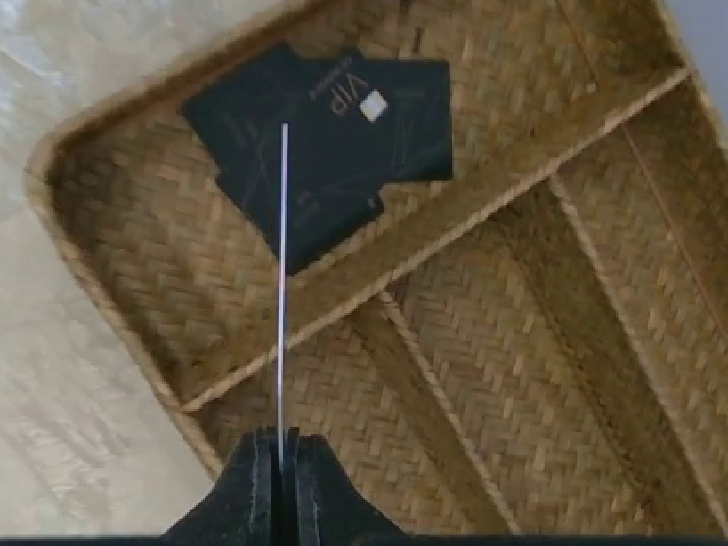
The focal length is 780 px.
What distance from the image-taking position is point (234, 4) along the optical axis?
12.55 inches

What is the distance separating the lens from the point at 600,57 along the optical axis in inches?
14.88

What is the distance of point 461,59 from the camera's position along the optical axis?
1.174ft

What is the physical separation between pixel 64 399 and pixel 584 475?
0.254 m

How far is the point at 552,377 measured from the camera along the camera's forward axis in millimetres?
387

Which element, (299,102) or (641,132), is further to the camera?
(641,132)

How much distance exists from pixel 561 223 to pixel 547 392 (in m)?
0.102

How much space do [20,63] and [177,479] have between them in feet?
0.596

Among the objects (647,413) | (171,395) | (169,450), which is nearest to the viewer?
(171,395)

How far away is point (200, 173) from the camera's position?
31.6 centimetres

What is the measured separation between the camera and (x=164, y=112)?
1.010 ft

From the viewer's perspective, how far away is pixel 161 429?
0.320m

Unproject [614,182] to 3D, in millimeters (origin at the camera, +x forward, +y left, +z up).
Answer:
(392, -123, 45)

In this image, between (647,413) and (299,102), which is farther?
(647,413)

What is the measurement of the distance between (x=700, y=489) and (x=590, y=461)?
0.058 meters

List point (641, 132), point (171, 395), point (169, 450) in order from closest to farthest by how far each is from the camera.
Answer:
point (171, 395), point (169, 450), point (641, 132)

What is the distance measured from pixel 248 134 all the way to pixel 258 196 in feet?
0.086

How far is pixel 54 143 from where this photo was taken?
0.237 m

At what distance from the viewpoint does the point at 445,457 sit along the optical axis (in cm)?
34.3

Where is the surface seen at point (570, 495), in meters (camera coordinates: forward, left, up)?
(0.394, -0.102, -0.111)

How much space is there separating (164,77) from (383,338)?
0.134 meters

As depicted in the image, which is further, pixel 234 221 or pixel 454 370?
pixel 454 370

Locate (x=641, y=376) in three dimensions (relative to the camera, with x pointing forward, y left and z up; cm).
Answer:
(33.8, -11.7, -4.4)
